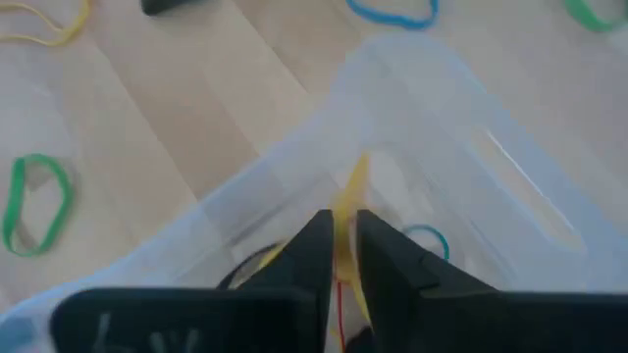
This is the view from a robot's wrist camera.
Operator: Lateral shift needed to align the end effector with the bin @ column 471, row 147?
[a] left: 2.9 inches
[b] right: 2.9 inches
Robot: b
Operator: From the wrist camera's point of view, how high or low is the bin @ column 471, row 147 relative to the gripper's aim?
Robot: up: 0.4 inches
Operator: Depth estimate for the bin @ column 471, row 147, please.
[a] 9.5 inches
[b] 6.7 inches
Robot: b
